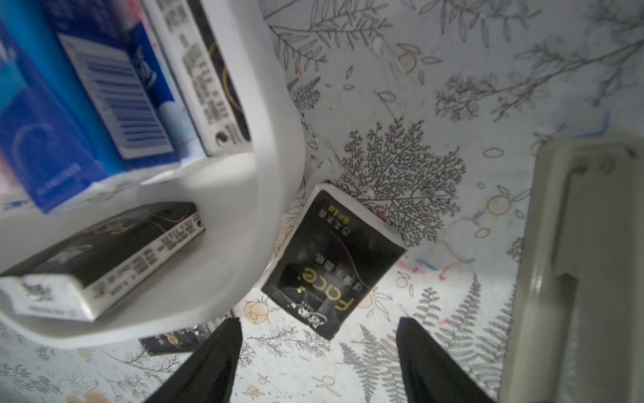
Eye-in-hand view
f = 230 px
How far do I need to slide sideways to line up with the black packet at pixel column 336, row 256? Tell me briefly.
From here, 7 mm right.
How much do I need to move up or down, in my own frame, to center the gripper on the black packet at pixel column 336, row 256? Tell me briefly.
Estimate: 23 mm up.
What's the remaining forward stroke to the black packet at pixel column 336, row 256? Answer in a sentence.
It's 17 mm.
